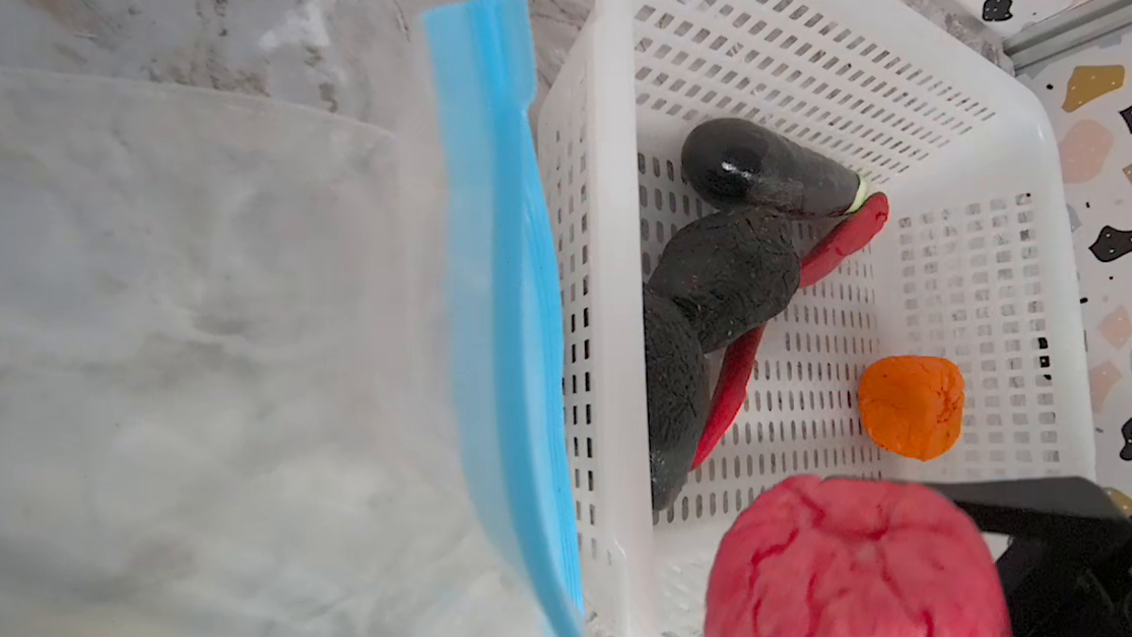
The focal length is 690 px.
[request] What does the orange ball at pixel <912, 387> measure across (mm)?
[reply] 59
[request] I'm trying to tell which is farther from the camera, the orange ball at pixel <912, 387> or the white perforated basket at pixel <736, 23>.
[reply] orange ball
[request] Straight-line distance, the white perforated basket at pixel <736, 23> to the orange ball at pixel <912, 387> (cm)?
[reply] 22.4
